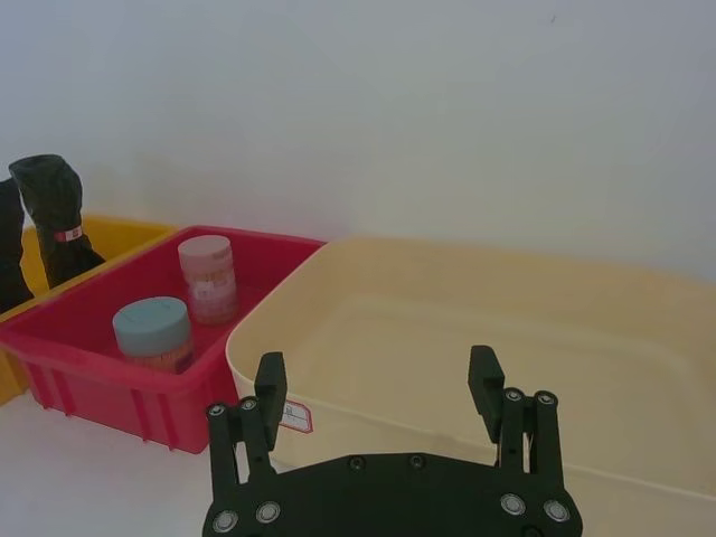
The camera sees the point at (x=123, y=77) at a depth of 0.470 m.
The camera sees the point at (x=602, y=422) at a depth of 0.326 m.
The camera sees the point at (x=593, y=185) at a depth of 0.381 m.
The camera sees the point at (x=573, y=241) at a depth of 0.408 m.
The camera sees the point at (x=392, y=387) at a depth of 0.371 m.
